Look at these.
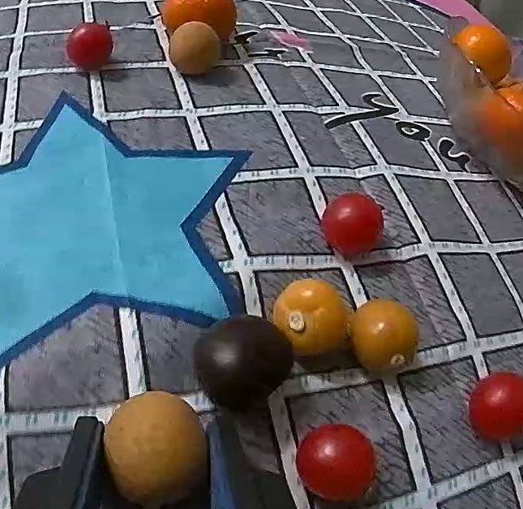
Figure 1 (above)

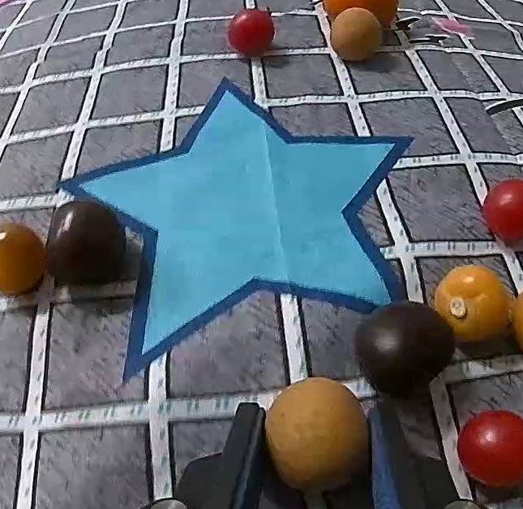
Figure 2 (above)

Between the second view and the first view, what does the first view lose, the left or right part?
left

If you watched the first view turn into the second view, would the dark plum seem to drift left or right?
right

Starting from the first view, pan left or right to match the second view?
left

